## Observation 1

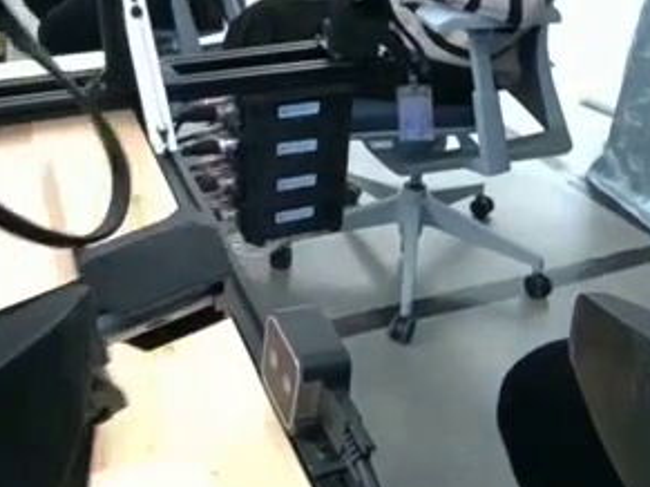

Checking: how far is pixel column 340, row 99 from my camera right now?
Maybe 31.8in.
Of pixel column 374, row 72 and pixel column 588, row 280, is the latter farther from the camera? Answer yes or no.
yes
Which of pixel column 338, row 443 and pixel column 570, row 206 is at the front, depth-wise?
That would be pixel column 338, row 443.
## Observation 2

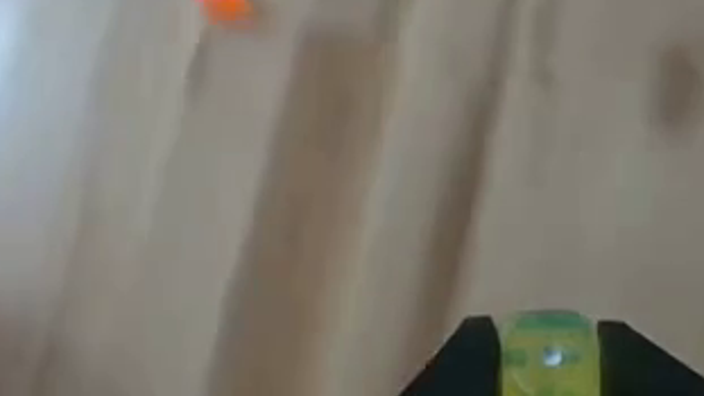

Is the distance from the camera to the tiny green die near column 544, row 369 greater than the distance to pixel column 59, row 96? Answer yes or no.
no
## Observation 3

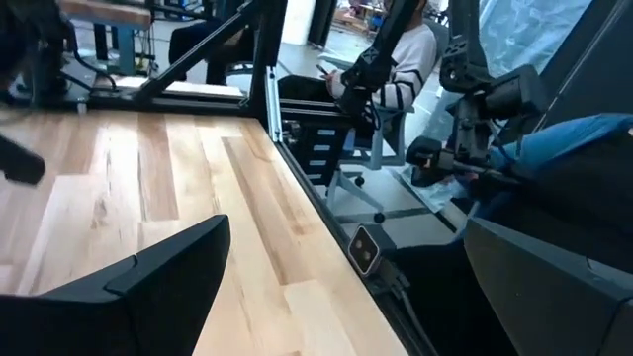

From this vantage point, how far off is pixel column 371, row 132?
Roughly 66.8in from the viewpoint.
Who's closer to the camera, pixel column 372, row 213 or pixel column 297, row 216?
Pixel column 297, row 216 is closer to the camera.
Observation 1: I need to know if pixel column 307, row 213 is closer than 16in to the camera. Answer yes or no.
no
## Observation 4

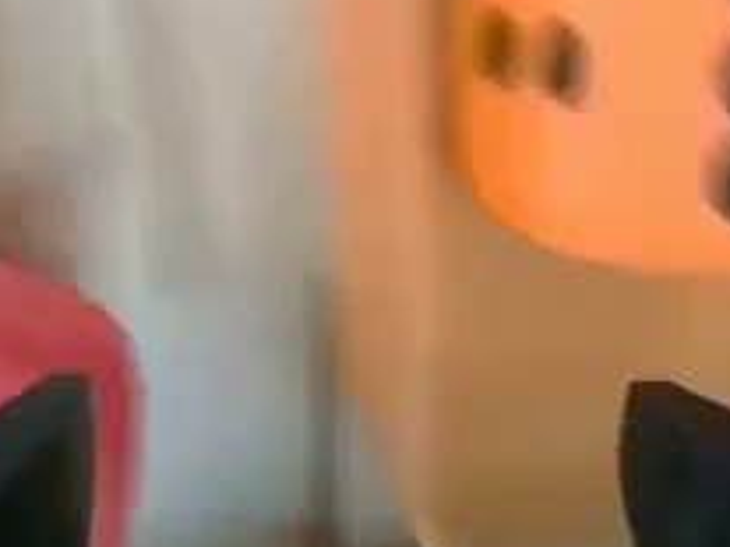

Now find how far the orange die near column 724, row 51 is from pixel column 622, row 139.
It's about 0.9in.
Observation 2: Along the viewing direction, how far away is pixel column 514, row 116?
The depth is 11.2in.
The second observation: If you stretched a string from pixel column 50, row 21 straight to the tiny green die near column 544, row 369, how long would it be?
Straight line: 12.9in.
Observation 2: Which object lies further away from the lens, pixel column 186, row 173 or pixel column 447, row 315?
Pixel column 186, row 173 is further away.
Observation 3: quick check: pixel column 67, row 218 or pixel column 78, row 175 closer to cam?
Pixel column 67, row 218 is nearer the lens.
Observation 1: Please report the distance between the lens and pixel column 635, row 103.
It's about 103.8in away.
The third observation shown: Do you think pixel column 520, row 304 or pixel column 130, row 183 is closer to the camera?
It's pixel column 520, row 304.
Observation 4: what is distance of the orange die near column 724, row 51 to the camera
Estimated at 8.2in.
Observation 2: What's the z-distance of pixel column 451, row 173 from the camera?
About 11.2in.
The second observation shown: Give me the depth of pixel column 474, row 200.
Around 10.9in.
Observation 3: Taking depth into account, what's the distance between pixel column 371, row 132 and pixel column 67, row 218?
58.2in
